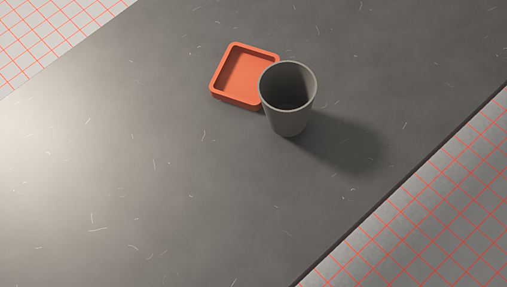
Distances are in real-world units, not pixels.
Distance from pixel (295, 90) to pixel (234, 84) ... 0.113 m
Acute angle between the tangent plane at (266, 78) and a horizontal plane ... 83°
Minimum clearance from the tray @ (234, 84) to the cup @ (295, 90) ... 0.015 m
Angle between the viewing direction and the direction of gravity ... 25°
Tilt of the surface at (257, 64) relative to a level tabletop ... 0°
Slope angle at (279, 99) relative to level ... 83°
